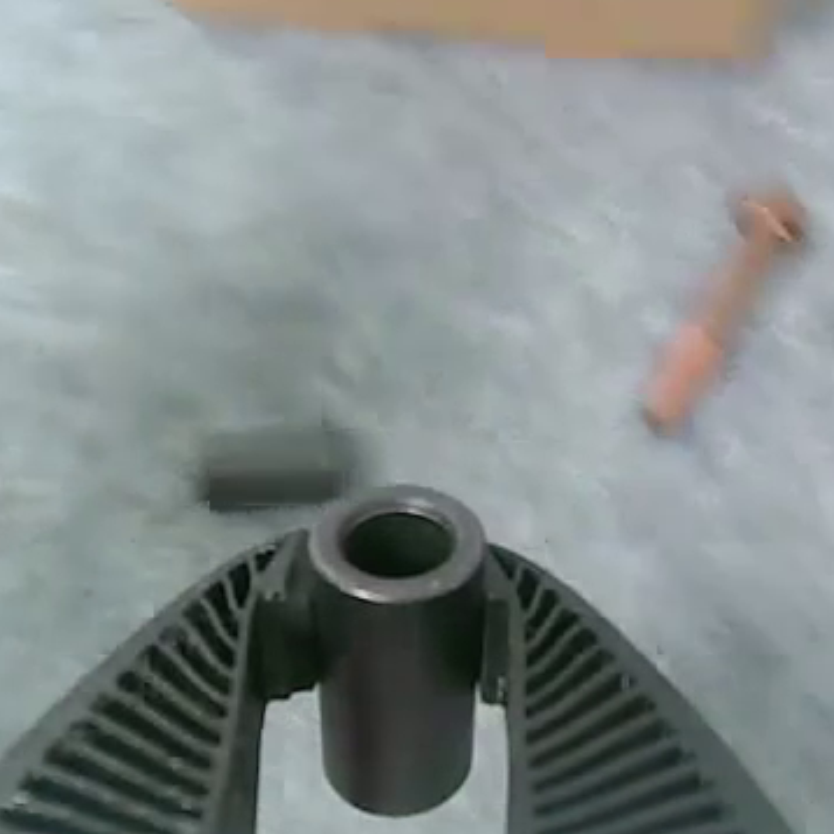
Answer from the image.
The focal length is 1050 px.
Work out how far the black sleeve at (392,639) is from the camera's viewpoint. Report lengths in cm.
~11.5 centimeters
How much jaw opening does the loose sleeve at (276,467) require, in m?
~0.019 meters
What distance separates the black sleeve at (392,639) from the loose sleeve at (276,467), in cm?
~13.7 centimeters
